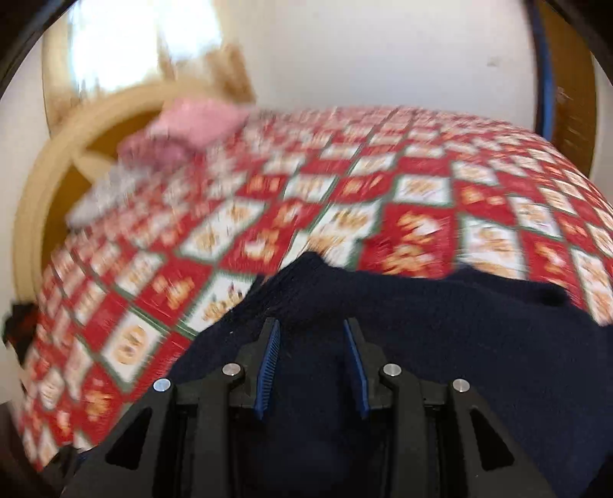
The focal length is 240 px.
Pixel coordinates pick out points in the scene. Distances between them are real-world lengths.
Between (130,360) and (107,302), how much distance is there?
0.476 feet

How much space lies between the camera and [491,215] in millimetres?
236

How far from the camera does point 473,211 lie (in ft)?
0.808

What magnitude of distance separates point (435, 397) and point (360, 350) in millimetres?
36

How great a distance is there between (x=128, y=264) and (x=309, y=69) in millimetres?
1881

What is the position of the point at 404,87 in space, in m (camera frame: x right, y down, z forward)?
(0.739, -1.357, 1.330)

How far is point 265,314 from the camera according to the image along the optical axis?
172 millimetres

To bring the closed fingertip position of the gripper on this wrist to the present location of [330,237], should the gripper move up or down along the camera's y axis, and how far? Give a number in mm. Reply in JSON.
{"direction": "up", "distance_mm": 68}

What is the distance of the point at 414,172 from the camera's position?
1.125ft

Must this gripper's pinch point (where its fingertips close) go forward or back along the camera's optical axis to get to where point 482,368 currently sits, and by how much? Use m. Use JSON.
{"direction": "back", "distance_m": 0.025}

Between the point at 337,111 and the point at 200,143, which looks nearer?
the point at 200,143

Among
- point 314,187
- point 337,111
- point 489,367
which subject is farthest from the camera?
point 337,111

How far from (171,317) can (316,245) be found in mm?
187

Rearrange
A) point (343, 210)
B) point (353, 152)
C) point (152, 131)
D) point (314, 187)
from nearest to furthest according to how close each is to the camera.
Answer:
point (343, 210) < point (314, 187) < point (353, 152) < point (152, 131)

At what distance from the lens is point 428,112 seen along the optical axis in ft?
2.714

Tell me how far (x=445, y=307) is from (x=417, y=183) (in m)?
0.243

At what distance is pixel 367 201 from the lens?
0.312 metres

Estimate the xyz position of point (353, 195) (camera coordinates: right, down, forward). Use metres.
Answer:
(0.066, -0.101, 0.336)

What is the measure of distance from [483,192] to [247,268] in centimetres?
35.3

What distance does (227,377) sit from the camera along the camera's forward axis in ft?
0.230

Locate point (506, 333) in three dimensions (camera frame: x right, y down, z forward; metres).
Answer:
(0.136, 0.048, 0.114)

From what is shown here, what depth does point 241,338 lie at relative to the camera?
0.158m

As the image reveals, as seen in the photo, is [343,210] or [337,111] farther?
[337,111]

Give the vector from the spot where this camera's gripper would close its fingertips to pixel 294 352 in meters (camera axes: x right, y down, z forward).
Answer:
(-0.010, 0.020, 0.015)

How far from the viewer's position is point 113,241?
427mm

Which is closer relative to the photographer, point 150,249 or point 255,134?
point 150,249

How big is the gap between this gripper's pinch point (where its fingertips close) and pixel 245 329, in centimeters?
5.9
